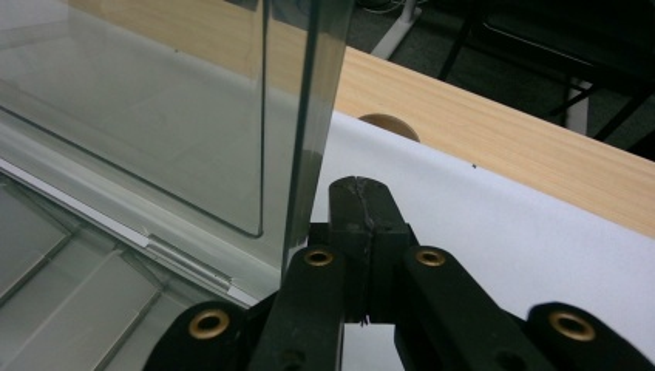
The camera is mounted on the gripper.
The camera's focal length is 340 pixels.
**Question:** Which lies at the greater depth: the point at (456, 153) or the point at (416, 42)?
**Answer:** point at (416, 42)

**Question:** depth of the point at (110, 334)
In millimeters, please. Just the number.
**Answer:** 118

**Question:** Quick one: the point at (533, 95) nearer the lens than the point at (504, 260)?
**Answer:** no

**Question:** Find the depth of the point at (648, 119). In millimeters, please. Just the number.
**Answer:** 1261

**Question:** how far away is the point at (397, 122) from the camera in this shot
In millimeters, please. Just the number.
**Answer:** 238

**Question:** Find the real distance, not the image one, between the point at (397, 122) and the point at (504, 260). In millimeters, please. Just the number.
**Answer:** 118

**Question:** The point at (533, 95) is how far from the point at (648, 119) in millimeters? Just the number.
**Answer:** 423

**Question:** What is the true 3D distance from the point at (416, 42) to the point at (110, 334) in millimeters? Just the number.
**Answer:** 1510

